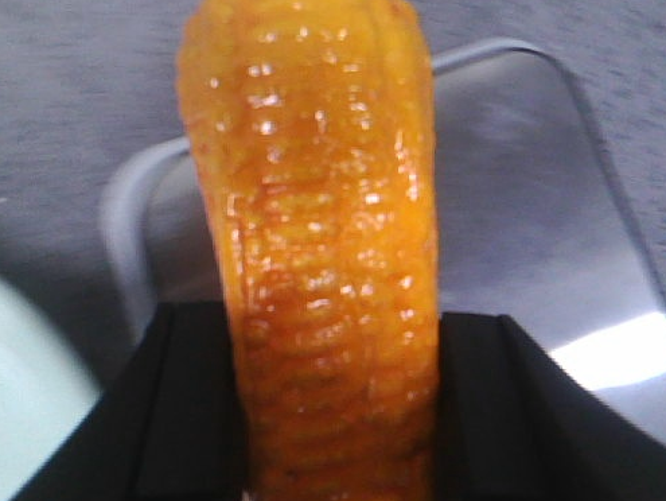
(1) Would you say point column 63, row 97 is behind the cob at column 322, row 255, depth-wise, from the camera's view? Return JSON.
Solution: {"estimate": true}
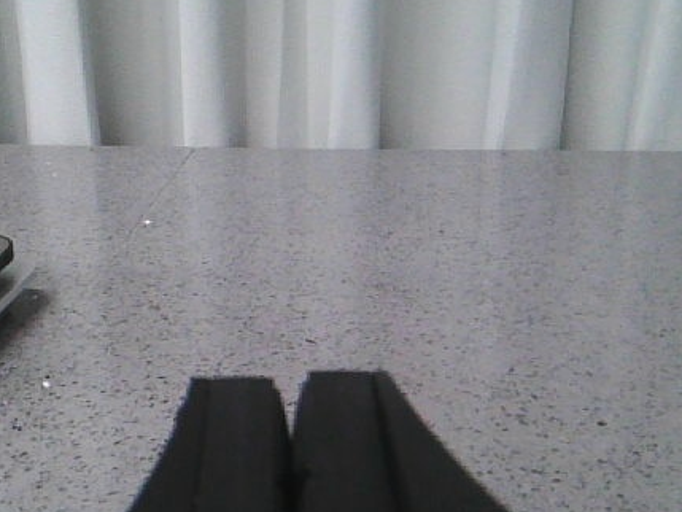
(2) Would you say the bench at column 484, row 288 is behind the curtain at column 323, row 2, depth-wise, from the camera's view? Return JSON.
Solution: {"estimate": false}
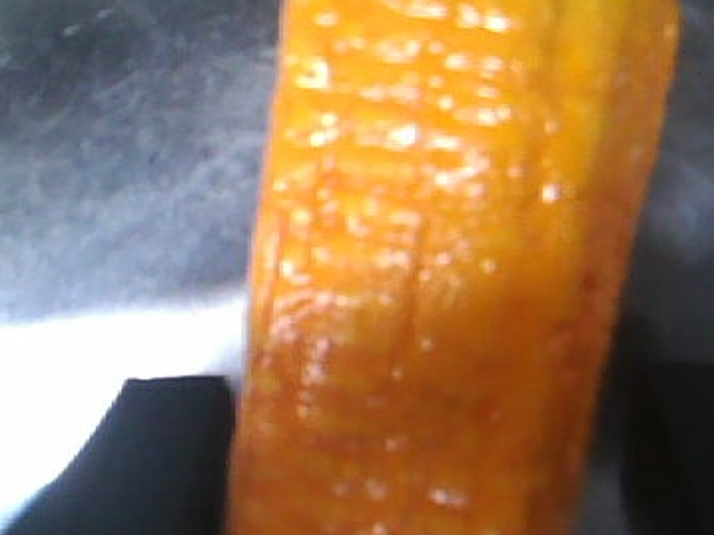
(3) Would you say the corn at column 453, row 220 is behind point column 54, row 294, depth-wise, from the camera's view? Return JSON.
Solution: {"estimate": false}
